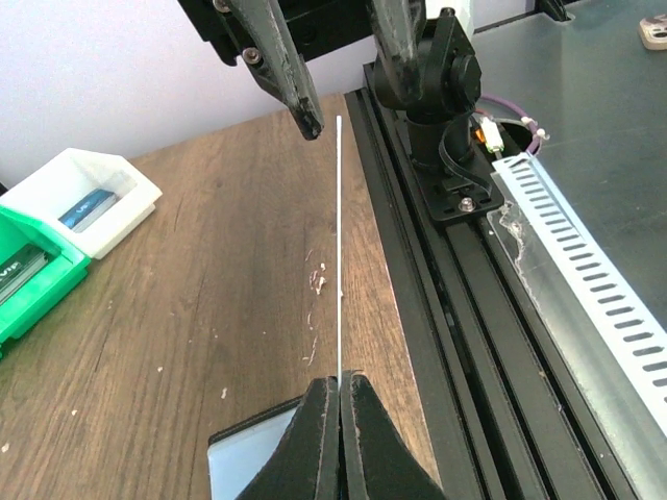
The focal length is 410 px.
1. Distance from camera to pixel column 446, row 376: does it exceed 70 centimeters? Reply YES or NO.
NO.
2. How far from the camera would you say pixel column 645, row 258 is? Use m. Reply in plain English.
Pixel column 645, row 258 has a depth from the camera of 0.311 meters.
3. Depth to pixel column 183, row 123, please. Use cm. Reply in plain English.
The camera sees pixel column 183, row 123 at a depth of 71.2 centimeters.
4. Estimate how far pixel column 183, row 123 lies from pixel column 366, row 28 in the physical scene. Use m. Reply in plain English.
Pixel column 366, row 28 and pixel column 183, row 123 are 0.627 meters apart.
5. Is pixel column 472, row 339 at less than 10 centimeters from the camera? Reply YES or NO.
NO.
